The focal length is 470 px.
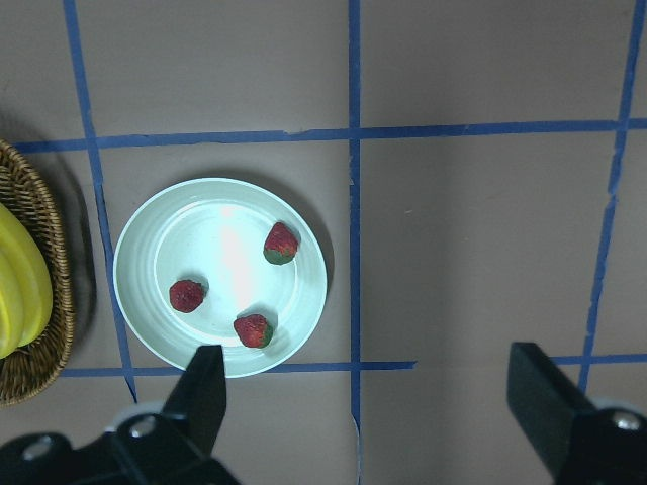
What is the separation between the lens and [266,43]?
1.317 feet

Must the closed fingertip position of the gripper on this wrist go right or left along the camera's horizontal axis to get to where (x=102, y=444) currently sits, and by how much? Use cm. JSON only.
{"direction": "left", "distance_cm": 5.9}

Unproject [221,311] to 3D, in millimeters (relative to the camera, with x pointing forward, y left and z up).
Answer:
(464, 107, -70)

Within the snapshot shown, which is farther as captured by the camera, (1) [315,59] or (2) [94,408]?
(2) [94,408]

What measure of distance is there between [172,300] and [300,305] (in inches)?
4.68

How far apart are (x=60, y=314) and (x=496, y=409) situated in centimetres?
45.1

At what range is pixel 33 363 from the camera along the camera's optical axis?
0.469 metres

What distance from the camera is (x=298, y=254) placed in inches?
17.41

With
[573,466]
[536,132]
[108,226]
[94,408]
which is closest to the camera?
[573,466]

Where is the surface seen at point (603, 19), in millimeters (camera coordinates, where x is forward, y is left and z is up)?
(394, -228, 186)

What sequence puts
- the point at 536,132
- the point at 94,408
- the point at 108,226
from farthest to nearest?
the point at 94,408, the point at 108,226, the point at 536,132

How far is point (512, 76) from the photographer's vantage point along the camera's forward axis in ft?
1.338

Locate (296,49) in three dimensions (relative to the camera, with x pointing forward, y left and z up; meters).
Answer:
(0.403, 0.030, 0.163)

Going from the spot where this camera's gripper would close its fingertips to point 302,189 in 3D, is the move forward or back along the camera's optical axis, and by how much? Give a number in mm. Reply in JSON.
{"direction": "forward", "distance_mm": 278}

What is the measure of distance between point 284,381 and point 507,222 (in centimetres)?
27.6

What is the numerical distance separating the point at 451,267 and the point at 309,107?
0.659 feet

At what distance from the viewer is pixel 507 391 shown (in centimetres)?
14.7

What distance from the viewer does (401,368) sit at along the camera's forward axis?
490 mm

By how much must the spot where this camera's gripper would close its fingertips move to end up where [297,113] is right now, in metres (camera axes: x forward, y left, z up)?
(0.258, 0.041, 0.151)

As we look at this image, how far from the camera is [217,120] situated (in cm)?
42.0

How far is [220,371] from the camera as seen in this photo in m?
0.138

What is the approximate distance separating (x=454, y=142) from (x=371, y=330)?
199 millimetres

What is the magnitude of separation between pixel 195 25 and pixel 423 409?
43.3 centimetres

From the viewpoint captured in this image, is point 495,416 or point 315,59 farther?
point 495,416

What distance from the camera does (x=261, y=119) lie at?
41.9cm

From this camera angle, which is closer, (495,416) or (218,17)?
(218,17)

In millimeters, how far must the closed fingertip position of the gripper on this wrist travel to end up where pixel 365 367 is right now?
345
